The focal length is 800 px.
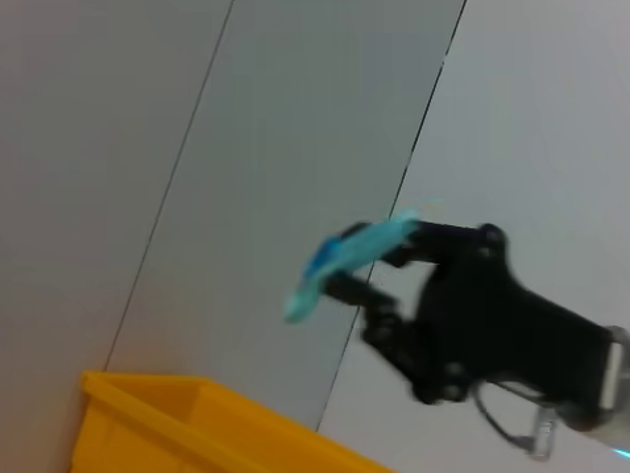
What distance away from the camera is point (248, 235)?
2.153ft

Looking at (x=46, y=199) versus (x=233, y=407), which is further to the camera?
(x=233, y=407)

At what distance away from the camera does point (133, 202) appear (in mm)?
523

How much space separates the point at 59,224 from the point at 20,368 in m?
0.090

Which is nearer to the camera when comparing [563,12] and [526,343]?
[526,343]

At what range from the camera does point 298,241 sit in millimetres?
735

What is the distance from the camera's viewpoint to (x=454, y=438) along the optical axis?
0.841 m

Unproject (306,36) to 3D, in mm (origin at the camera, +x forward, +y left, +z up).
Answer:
(645, 7, 161)

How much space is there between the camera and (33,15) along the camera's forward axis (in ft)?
1.368

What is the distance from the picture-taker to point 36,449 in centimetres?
50.8

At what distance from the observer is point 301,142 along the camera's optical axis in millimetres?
687

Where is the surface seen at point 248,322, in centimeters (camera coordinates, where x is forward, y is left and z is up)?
(69.9, 5.8, -7.5)

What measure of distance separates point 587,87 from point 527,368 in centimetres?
54.3

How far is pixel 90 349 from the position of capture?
52.6 centimetres

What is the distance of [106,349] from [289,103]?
24.8 centimetres

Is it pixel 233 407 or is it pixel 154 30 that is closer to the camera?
pixel 154 30

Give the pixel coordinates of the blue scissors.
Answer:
(344, 261)

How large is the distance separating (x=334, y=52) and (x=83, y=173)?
29.2cm
